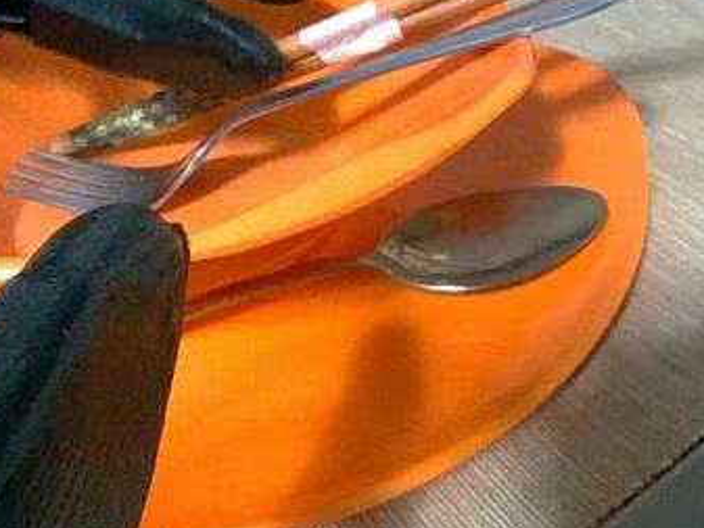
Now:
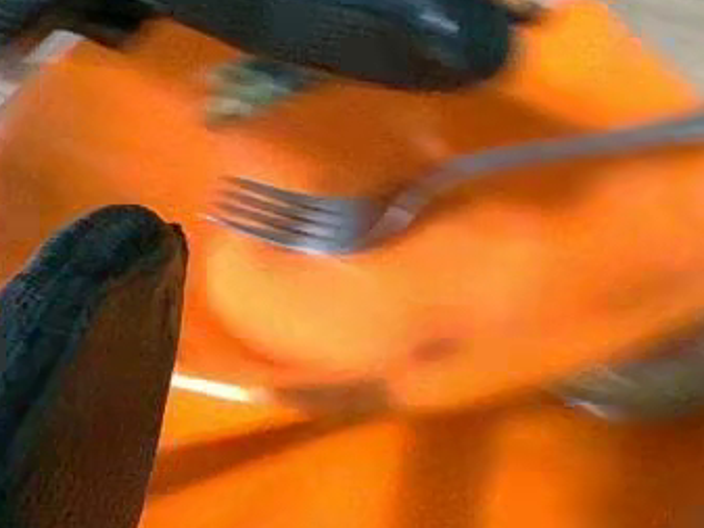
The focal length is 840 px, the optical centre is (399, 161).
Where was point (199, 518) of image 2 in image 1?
hidden
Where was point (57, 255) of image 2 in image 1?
on the gripper
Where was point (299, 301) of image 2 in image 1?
hidden
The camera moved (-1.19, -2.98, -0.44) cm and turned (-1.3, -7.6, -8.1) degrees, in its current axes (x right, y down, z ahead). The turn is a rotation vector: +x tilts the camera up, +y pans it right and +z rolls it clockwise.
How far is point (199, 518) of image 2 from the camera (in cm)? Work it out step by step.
In image 1: hidden, so can't triangulate
Depth by eye ≈ 17.3 cm
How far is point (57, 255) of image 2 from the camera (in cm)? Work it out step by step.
In image 1: it moves with the camera, so can't triangulate
Depth by eye ≈ 8.1 cm
